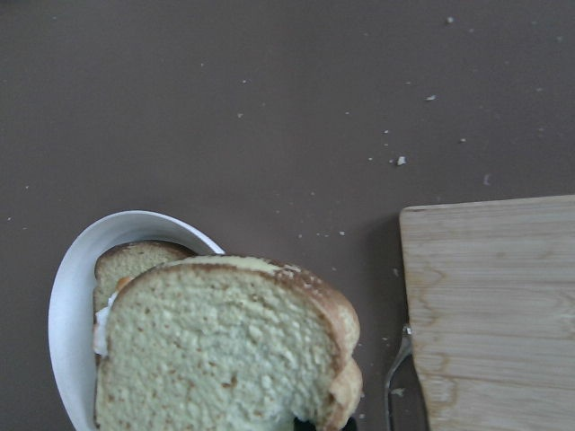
When point (39, 354) and point (358, 303) are compared by distance to the camera, the closer is point (358, 303).
Point (199, 273) appears at a camera distance of fifteen centimetres.
Along the camera's viewing axis, point (147, 183) is thirty-two centimetres out.
The distance separating point (358, 303) and point (39, 354) is roughly thirty-two centimetres.
Measured point to point, point (72, 118) and point (268, 193) are twenty centimetres apart.
The distance from the camera to point (268, 193) is twenty-seven centimetres.
Point (555, 136) and point (199, 273) are eighteen centimetres apart.
In camera coordinates, point (555, 136) has a depth of twenty centimetres.
